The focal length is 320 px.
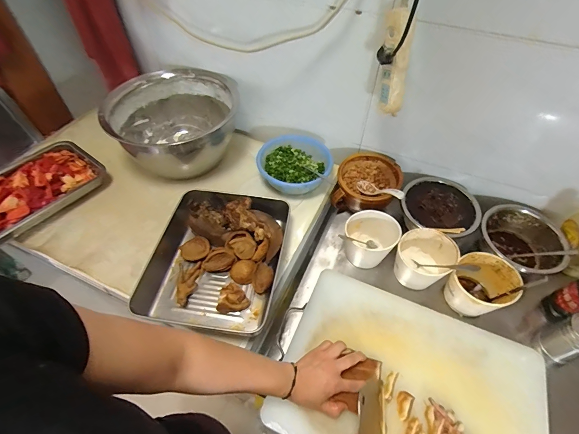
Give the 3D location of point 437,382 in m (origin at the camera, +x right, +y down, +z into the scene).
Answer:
(0.259, 0.291, 0.564)

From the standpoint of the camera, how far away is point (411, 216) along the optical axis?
0.743 m

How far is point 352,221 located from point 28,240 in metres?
0.690

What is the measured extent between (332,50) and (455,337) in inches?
24.83

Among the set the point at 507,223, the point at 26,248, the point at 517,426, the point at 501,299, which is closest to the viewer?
the point at 517,426

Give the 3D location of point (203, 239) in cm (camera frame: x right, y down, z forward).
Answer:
(-17.8, 4.6, 66.3)

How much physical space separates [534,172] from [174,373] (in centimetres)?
83.9

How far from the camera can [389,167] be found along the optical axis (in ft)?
2.645

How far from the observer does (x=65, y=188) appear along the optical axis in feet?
2.389

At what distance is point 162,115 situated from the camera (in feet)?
2.797

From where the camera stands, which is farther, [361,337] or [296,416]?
[361,337]

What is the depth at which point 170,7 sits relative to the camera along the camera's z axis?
759mm

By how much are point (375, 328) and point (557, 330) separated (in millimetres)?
329

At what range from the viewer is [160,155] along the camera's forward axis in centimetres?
72.0

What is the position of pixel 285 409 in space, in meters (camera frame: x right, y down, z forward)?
(-0.007, 0.320, 0.534)

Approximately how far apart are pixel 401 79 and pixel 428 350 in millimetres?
501

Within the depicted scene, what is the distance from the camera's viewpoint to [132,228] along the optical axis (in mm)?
710

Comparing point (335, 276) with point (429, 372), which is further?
point (335, 276)

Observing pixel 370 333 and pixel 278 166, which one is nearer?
pixel 370 333

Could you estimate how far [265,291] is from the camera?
2.020 ft

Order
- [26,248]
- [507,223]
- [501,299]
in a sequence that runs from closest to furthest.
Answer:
[501,299] < [26,248] < [507,223]

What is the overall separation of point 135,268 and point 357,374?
18.31 inches

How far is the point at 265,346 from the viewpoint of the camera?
0.654 m
